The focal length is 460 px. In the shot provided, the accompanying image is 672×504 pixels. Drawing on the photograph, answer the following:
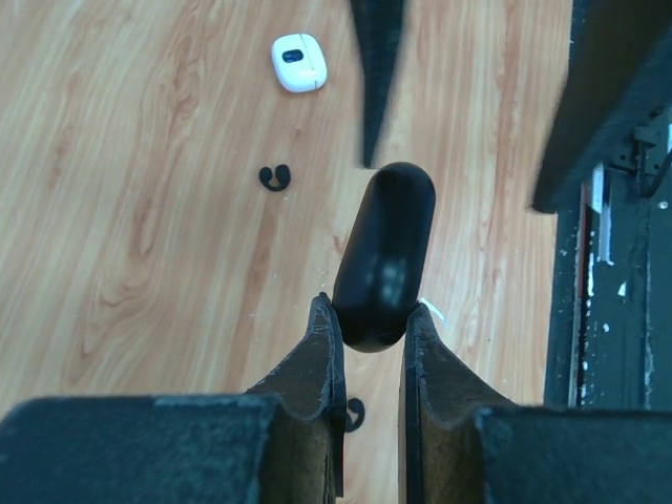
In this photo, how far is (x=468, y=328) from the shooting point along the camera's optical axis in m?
0.39

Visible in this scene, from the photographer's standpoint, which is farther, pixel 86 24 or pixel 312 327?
pixel 86 24

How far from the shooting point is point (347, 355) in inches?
3.88

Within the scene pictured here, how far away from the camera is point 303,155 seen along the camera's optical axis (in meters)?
0.41

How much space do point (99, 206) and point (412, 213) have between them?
0.33 metres

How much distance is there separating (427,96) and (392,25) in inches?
14.08

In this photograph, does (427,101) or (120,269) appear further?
(427,101)

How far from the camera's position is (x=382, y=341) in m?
0.13

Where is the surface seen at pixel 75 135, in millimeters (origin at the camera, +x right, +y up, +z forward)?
(-215, 96, 398)

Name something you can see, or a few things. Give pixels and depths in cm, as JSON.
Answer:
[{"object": "black oblong charging case", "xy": [385, 252], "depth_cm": 12.5}]

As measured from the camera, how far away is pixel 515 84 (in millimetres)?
457

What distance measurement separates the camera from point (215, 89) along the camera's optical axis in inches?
16.56

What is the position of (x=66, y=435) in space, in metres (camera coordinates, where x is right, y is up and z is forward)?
(-0.019, -0.013, 0.035)

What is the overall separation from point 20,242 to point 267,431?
410mm

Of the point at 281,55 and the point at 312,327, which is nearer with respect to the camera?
the point at 312,327

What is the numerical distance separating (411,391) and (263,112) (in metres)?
0.38

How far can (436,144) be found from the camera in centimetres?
43.1

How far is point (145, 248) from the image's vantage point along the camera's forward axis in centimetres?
38.1
